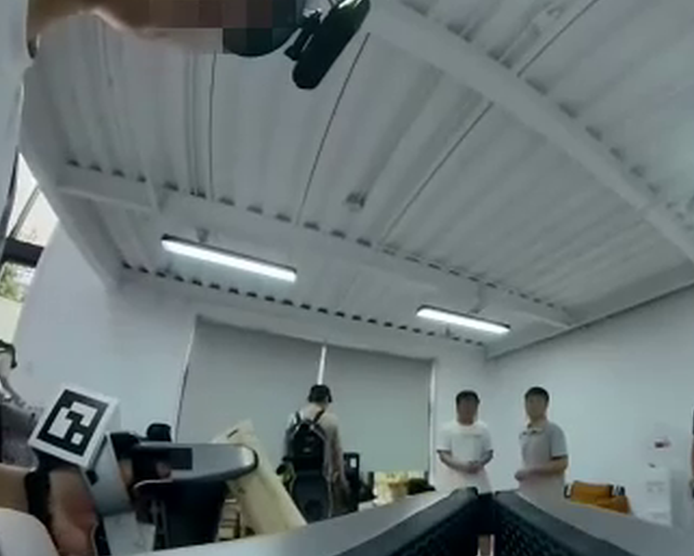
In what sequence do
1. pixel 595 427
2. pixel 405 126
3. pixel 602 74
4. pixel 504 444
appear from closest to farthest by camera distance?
pixel 602 74
pixel 405 126
pixel 595 427
pixel 504 444

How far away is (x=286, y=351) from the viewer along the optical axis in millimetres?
4567

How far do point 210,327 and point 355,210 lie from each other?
9.295 ft

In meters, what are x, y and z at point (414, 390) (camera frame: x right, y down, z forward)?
(0.913, 1.655, 4.624)

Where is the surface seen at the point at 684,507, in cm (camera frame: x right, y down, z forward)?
(278.8, 207.5, 138.3)

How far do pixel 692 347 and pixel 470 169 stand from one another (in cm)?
277.4

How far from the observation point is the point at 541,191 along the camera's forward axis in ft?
6.486

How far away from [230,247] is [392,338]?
2.447 meters

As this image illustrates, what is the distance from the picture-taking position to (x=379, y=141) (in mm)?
2020

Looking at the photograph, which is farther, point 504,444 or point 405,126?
point 504,444

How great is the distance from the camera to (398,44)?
1.306 meters

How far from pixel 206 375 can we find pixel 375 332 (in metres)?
2.271

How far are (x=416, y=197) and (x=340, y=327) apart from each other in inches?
103.91

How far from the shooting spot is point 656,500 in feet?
5.015

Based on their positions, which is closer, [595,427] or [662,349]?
[662,349]

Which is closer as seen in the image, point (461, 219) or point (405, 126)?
point (405, 126)

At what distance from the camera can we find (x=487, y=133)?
1747 millimetres

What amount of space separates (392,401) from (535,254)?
117.48 inches

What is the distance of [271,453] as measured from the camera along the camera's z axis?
404.0 centimetres

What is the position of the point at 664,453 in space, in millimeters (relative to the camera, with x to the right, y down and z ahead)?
(2711, 1585, 1698)

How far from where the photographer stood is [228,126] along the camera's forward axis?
216.2 centimetres

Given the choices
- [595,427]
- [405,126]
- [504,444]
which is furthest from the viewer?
[504,444]

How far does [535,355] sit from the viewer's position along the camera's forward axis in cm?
393.1
